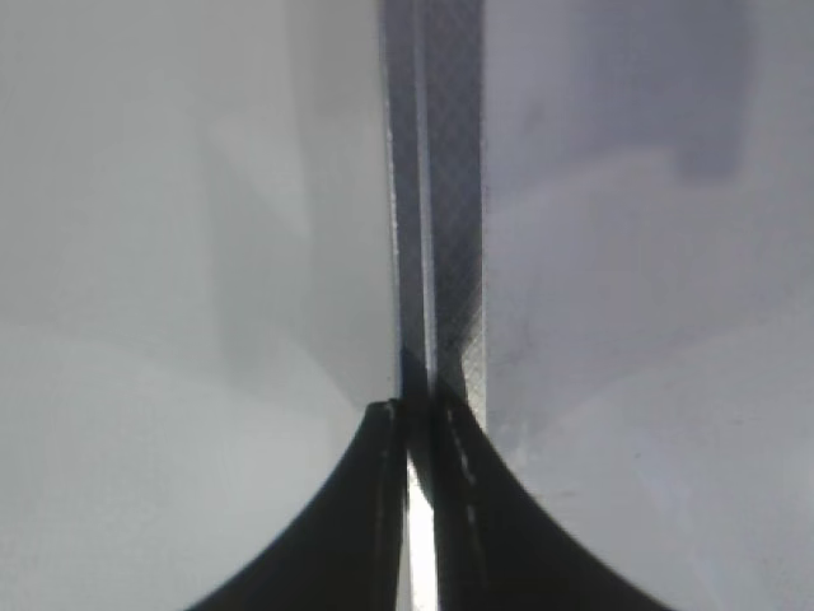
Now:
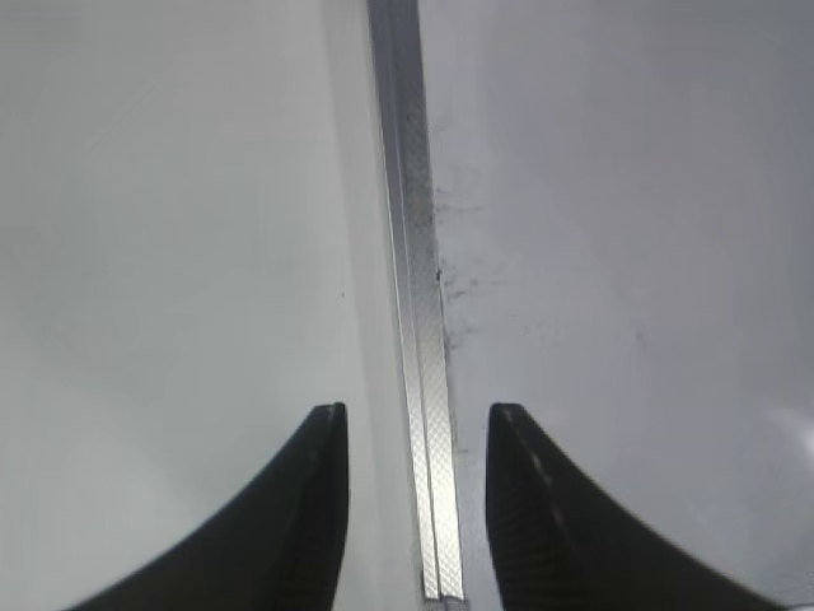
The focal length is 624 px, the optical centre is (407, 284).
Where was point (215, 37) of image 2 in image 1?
[90, 187]
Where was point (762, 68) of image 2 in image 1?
out of view
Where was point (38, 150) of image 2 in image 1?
out of view
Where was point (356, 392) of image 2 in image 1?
out of view
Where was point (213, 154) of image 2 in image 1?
[93, 385]
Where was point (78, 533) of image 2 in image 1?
out of view
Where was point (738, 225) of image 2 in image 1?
out of view
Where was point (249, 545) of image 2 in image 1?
on the gripper
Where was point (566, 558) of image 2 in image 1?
on the gripper
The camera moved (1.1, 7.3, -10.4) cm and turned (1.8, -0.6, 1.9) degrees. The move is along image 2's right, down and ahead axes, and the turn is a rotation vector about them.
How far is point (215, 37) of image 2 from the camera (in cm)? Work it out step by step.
Same point in image 1: (90, 187)
Lens distortion: small
Without the rotation = (90, 187) rotated by (-1.8, 0.6, -1.9) degrees = (97, 218)
Shift in y = 218 − 37 = 181 px
Pixels from centre = 218 − 284 = -66 px
Depth = (focal length × move down − pixels from centre × move ahead) ÷ shift = (624 × 7.3 − (-66) × (-10.4)) ÷ 181 = (4555.2 − 686.4) ÷ 181 = 3868.8 ÷ 181 = 21.4 cm
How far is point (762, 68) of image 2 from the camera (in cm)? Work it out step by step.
Same point in image 1: out of view, so can't triangulate
Depth ≈ 21.5 cm
